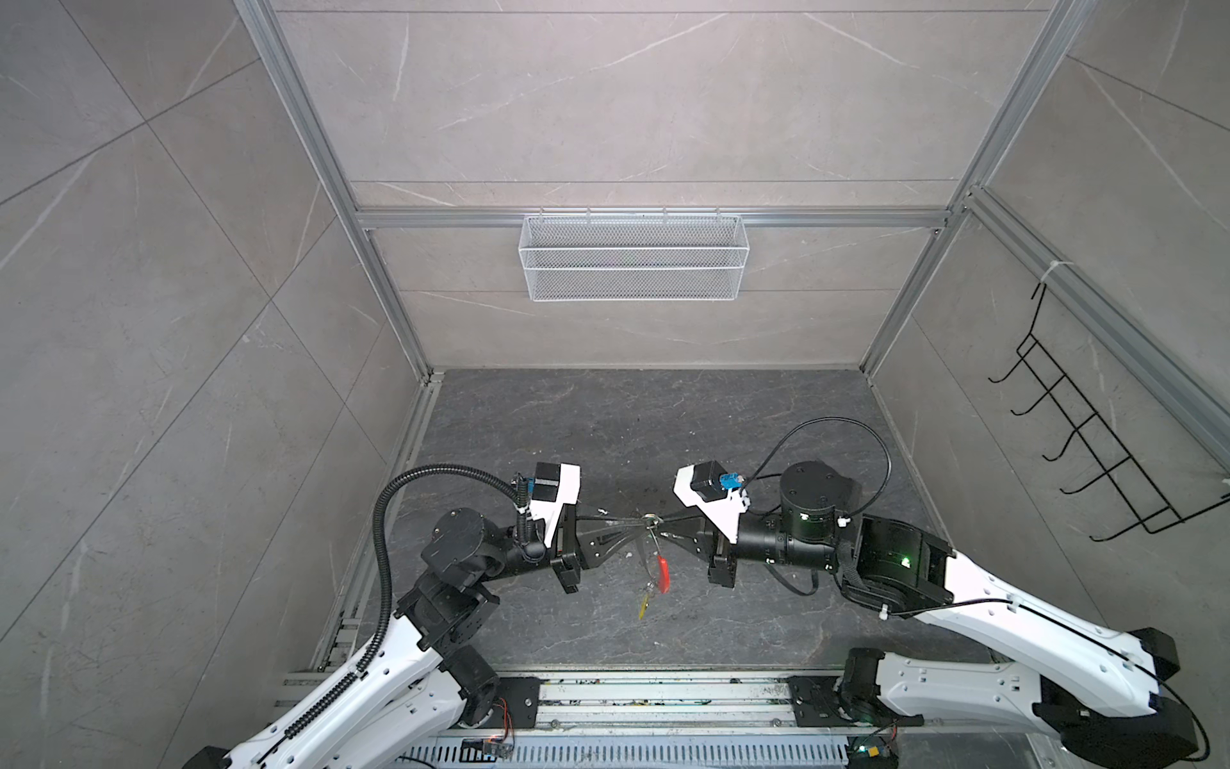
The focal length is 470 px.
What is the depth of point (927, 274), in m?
1.017
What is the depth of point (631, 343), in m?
1.203
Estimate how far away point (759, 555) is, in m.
0.493
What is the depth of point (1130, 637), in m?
0.416
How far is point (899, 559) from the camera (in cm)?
43.4
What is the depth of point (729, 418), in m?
1.133
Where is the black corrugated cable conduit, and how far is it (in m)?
(435, 469), 0.428 m
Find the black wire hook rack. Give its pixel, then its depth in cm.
(1062, 393), 73.4 cm
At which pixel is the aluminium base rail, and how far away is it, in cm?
(569, 700), 76.4 cm
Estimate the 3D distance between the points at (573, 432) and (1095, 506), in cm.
92.1
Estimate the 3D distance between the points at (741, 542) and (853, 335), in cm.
89.8
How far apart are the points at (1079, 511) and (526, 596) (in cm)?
90.5
